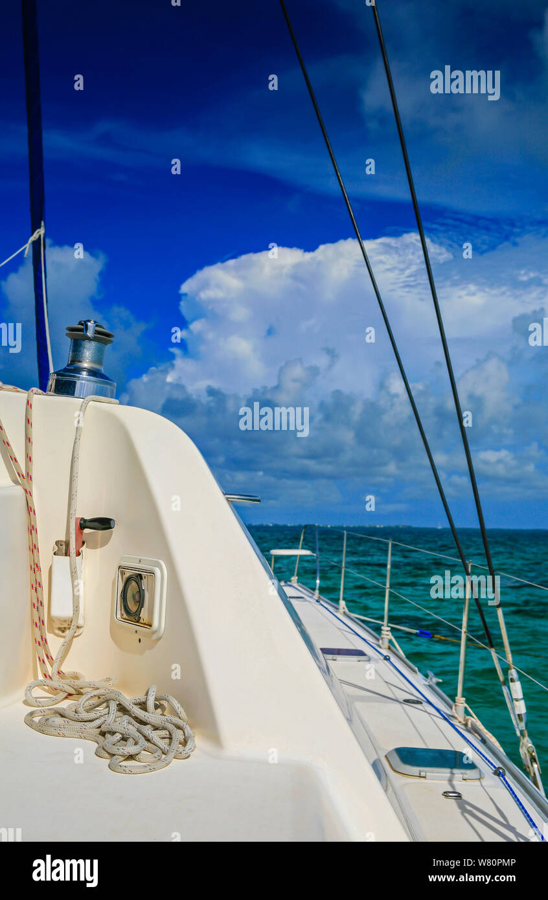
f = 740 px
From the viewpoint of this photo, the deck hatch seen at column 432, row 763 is 2.27 m away.
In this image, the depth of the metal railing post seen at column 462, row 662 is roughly 2.96 m.
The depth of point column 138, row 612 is 1.62 m.
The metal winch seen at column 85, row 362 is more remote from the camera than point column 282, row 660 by 0.34 m.
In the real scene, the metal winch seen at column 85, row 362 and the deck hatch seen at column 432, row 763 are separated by 1.58 m, point to point.
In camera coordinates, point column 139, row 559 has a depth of 1.63 m.
